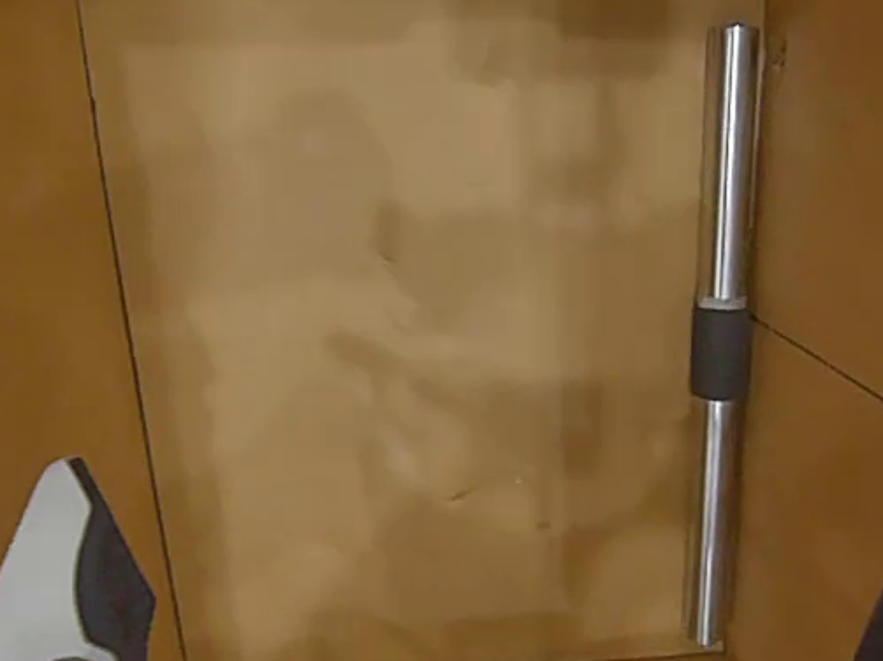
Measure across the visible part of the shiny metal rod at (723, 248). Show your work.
Actual size ≈ 23.6 cm
Edges: (709, 647), (732, 26)
Size in the image = √((732 - 709)² + (647 - 26)²) = 621 px
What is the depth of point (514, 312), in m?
0.30
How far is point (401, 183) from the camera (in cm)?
28.7
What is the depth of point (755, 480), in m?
0.31
